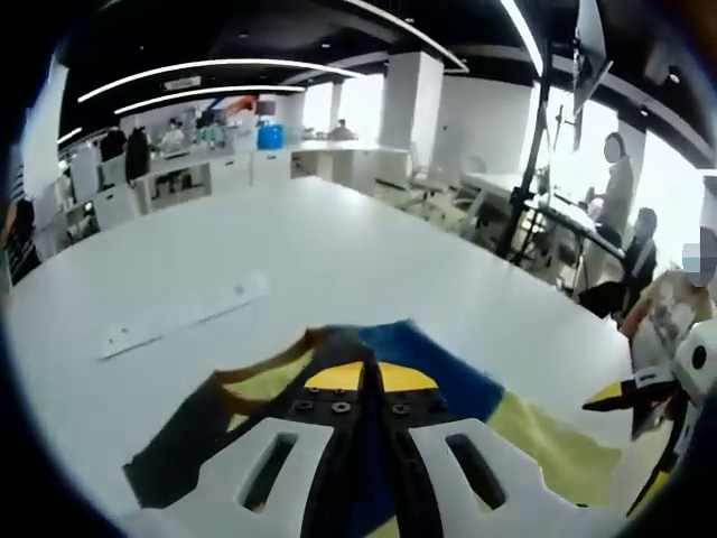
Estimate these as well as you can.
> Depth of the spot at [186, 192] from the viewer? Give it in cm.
~311.3 cm
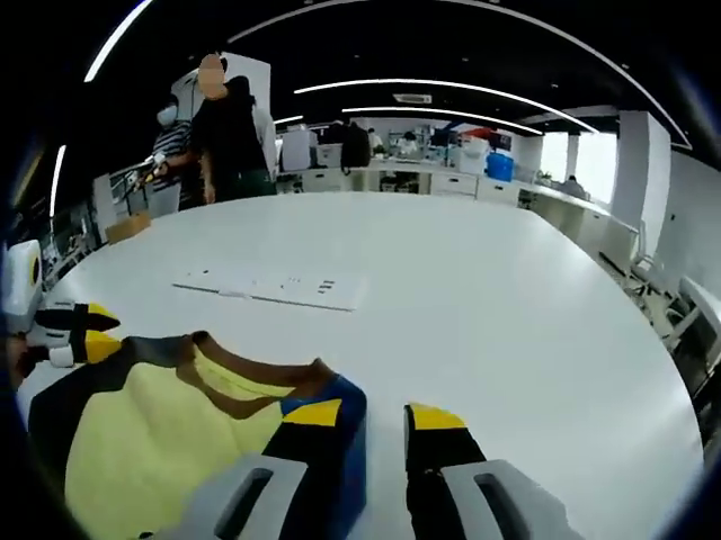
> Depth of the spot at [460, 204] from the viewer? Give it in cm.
~62.7 cm
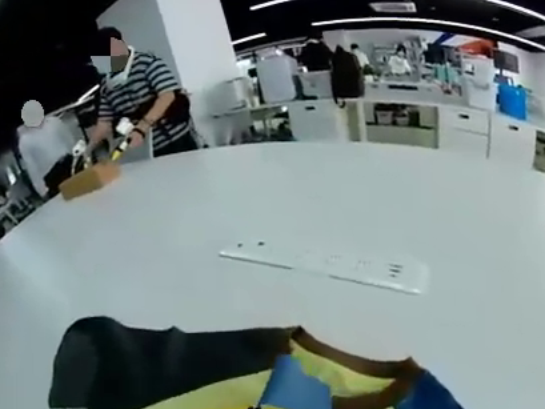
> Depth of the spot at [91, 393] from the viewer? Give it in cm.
~21.1 cm
